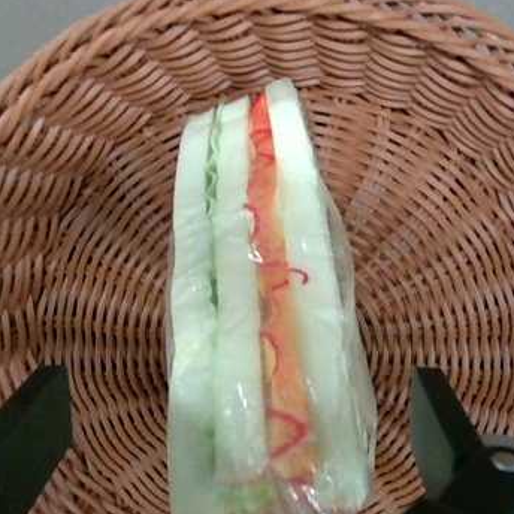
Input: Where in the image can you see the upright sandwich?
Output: 262,304
